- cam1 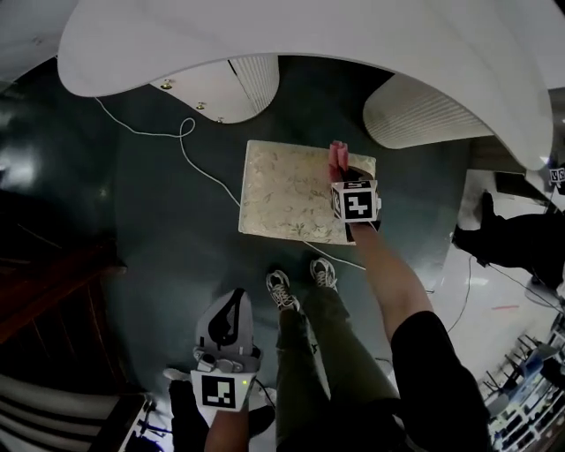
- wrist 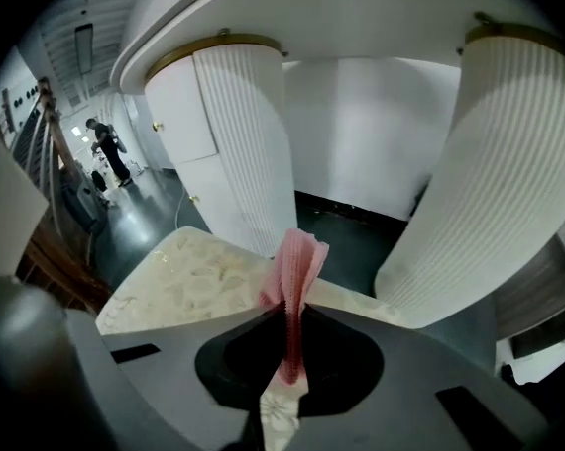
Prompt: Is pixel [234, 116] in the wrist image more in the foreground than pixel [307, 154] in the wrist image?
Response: Yes

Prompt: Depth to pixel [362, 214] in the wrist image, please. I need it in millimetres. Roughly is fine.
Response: Roughly 720 millimeters

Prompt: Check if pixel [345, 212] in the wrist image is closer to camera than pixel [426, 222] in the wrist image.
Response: No

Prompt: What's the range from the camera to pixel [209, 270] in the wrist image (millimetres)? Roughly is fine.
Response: Roughly 150 millimeters

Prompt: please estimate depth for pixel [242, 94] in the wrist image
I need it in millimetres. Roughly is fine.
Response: Roughly 254 millimeters

